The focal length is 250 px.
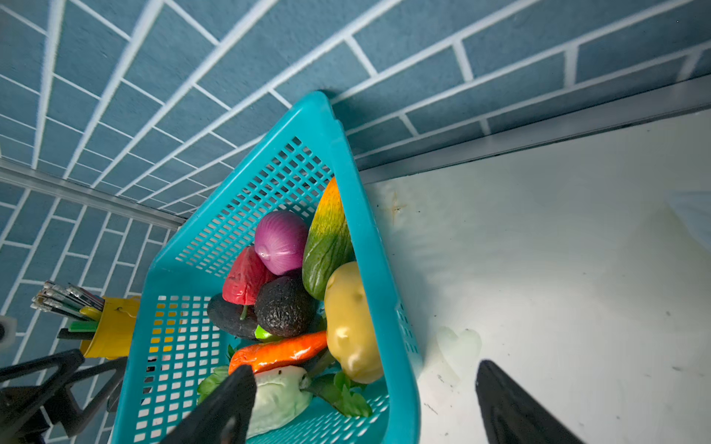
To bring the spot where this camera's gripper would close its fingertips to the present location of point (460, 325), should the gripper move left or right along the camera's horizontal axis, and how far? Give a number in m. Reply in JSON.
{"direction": "right", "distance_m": 0.078}

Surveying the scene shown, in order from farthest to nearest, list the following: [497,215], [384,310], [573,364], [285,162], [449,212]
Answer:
[285,162] → [449,212] → [497,215] → [573,364] → [384,310]

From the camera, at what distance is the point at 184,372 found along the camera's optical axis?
0.304 m

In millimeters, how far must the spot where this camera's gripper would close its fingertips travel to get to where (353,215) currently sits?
82

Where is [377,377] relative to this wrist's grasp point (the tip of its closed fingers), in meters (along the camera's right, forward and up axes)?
(0.013, 0.095, -0.052)

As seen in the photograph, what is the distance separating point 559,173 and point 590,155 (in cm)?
2.1

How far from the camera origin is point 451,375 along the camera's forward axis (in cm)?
18.9

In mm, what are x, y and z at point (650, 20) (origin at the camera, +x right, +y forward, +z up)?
(164, 143, 114)

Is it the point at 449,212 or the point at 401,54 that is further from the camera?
the point at 449,212

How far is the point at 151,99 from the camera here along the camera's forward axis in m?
0.267

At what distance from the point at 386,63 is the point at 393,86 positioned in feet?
0.071

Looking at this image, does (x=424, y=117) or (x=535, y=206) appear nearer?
(x=535, y=206)

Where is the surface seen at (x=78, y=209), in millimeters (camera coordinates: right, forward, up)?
(-638, 564, 49)

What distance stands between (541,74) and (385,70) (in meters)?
0.113

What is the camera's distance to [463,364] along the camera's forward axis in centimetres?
18.7

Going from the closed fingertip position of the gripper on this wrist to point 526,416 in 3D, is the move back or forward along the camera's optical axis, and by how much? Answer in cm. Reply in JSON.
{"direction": "back", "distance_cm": 2.7}

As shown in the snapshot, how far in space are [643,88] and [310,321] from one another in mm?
325

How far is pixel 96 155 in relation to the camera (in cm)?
40.8

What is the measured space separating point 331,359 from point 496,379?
184 mm

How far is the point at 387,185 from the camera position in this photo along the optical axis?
0.280 metres

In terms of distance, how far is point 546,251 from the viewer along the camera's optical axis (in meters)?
0.178

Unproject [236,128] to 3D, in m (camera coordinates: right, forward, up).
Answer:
(-0.147, 0.295, 0.114)

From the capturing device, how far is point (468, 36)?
16.5cm

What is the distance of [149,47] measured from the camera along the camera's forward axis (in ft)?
0.680

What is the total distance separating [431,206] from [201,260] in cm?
31.8

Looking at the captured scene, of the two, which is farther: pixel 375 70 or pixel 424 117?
pixel 424 117

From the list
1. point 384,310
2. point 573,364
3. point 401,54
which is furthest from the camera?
point 401,54
